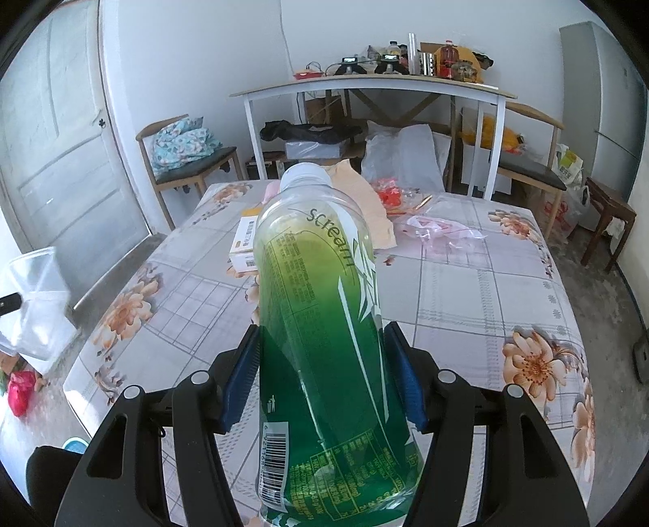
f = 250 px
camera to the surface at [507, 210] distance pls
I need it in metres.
roughly 0.368m

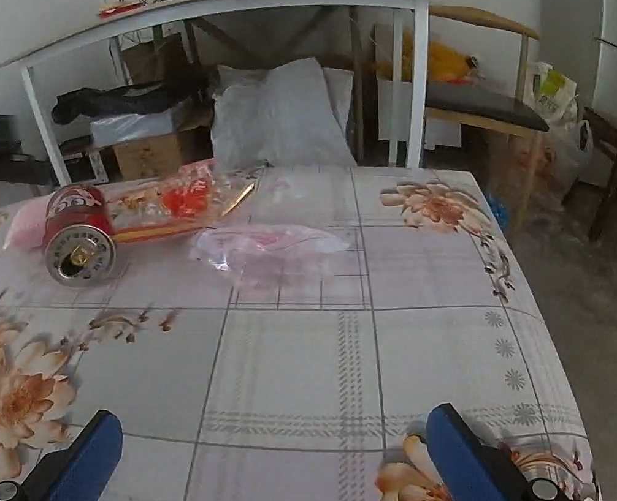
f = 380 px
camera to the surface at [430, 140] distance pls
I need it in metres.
roughly 1.571m

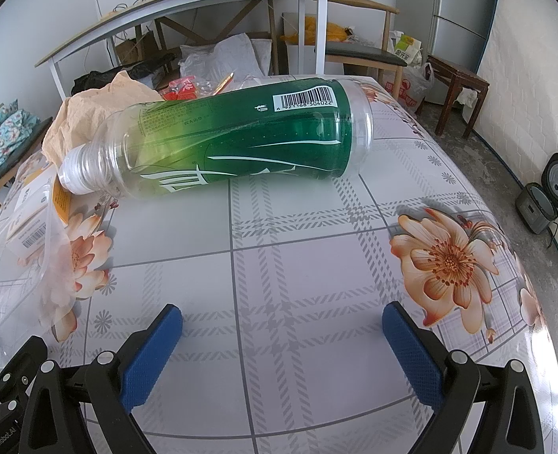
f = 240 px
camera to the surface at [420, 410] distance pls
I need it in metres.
roughly 0.076m

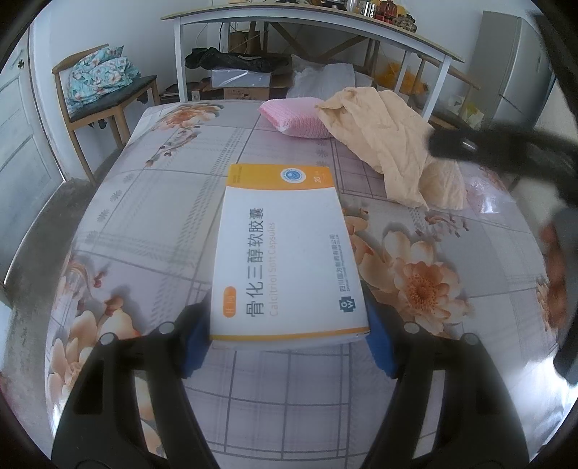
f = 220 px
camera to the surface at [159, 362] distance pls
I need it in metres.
roughly 0.053m

